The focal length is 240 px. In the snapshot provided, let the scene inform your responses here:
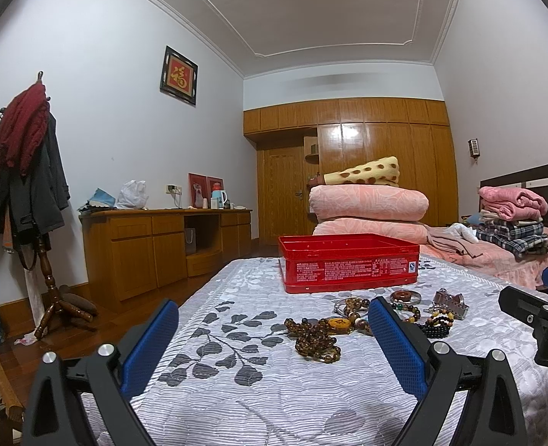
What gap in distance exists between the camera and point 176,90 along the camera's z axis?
2345 mm

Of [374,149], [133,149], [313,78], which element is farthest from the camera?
[313,78]

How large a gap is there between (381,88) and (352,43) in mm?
902

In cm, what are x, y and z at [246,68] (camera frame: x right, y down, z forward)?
(-49.2, -284.7, 364.1)

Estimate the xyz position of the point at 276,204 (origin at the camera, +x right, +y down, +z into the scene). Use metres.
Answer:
(0.053, -0.351, 4.366)

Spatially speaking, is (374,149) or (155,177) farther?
(374,149)

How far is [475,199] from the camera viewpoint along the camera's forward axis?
2303mm

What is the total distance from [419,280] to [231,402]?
386mm

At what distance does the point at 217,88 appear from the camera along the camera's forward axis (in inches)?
125.30

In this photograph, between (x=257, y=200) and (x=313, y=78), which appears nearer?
(x=313, y=78)

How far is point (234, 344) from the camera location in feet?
0.666

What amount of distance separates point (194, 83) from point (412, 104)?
3361 millimetres

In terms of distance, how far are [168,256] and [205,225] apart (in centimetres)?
80.9

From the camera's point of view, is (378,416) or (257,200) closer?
(378,416)

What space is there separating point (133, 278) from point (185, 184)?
1.475 metres

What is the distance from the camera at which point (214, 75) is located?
3049 millimetres

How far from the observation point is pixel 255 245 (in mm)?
4068

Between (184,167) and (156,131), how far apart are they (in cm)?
58.8

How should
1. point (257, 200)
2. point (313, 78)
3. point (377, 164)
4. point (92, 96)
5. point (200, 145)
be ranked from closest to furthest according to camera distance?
1. point (377, 164)
2. point (92, 96)
3. point (200, 145)
4. point (313, 78)
5. point (257, 200)

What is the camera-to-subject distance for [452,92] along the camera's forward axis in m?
2.468

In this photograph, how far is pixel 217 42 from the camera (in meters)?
2.808

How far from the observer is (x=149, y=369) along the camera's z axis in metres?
0.068

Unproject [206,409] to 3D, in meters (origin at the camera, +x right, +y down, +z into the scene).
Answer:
(-0.044, 0.120, 0.113)
